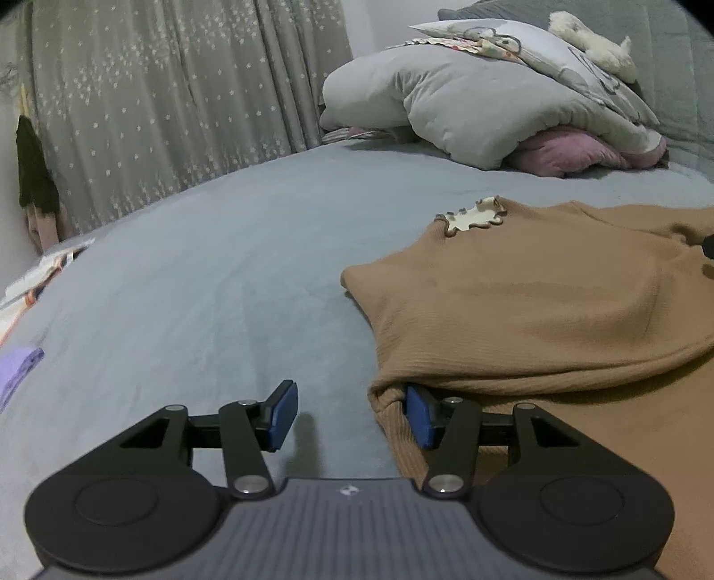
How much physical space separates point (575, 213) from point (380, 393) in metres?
0.316

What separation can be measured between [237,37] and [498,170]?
2.107m

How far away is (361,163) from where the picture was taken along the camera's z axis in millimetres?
753

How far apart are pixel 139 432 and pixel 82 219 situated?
2.527m

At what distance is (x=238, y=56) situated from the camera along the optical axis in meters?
1.632

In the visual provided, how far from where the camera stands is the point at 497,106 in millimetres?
459

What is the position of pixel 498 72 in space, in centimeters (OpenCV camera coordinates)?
(28.0, -44.3, 46.5)

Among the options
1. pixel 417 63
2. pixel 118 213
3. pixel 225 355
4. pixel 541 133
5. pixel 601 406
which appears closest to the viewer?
pixel 601 406

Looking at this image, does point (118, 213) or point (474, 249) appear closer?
point (474, 249)

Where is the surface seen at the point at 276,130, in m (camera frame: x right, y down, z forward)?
(-0.504, -1.197, 1.983)

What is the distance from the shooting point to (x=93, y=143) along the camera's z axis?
1523 millimetres

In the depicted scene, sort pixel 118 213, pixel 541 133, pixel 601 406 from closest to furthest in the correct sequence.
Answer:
pixel 601 406, pixel 541 133, pixel 118 213

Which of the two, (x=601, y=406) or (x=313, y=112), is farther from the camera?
(x=313, y=112)

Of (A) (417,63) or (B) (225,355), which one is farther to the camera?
(A) (417,63)

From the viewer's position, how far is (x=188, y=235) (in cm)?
53.3

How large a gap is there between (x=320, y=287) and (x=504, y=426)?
0.702 ft

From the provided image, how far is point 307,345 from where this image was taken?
219 millimetres

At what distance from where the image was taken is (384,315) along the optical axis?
187 millimetres

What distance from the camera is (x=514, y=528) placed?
4.4 centimetres

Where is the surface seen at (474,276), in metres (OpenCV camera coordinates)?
(0.091, -0.022, 0.231)

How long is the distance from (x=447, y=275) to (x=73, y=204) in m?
2.539

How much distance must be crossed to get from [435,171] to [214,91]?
1.928 meters

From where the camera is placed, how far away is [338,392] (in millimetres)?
180
